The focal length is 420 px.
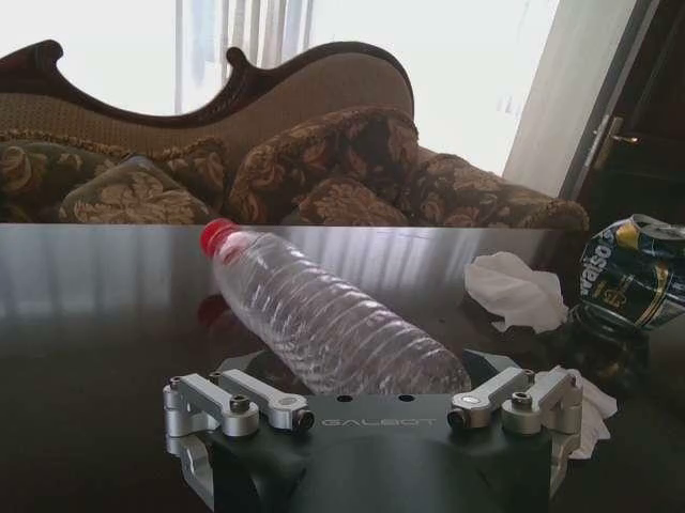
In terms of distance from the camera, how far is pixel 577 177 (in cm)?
199.8

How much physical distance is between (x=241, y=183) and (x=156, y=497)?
50.56 inches

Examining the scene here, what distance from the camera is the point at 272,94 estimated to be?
61.27 inches

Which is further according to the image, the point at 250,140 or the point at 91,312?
the point at 250,140

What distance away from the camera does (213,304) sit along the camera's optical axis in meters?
0.333

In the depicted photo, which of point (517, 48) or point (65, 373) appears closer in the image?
point (65, 373)

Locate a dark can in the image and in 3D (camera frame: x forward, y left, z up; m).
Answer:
(630, 273), at (0.387, -0.264, -0.012)

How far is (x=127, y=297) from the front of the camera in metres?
0.321

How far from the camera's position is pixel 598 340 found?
381 millimetres

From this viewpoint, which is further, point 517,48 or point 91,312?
point 517,48

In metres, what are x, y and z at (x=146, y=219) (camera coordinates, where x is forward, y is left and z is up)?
(1.109, 0.526, 0.107)

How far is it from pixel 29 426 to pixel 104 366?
5.3 cm

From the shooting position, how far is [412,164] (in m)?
1.605

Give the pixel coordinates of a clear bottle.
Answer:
(321, 326)

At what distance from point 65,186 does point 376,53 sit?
1192 mm

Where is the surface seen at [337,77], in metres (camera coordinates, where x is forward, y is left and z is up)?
(1.600, 0.029, 0.695)

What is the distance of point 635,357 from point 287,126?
1409 millimetres

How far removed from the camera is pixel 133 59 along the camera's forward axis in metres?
1.811

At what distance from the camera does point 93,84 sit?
178.9 centimetres
